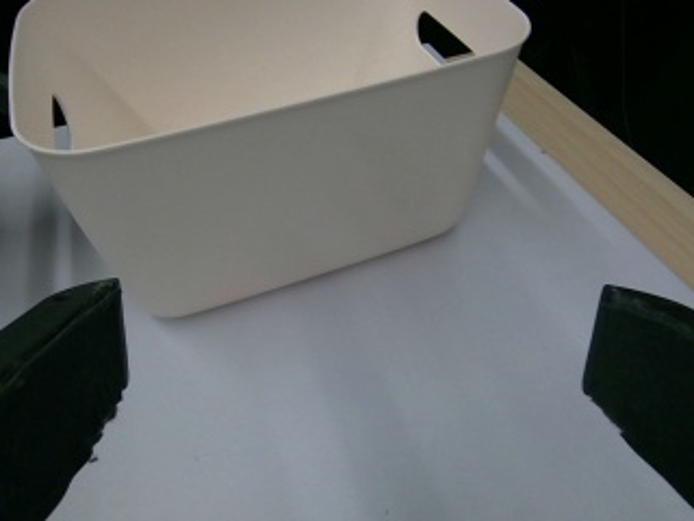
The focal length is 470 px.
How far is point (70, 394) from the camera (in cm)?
7.0
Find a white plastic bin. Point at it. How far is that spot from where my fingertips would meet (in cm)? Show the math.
Where the fingertips would meet: pixel (344, 287), depth: about 11.2 cm
White plastic bin: pixel (272, 157), depth: about 22.5 cm
Ahead = object depth - fingertip depth = 22.5 - 11.2 = 11.3 cm
Right of the fingertips: about -2.5 cm
Down from the fingertips: about -5.5 cm
Straight-line distance = sqrt(ahead^2 + right^2 + down^2) = sqrt(11.3^2 + (-2.5)^2 + (-5.5)^2) = 12.8 cm
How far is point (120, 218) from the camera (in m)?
0.226
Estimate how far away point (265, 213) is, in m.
0.254
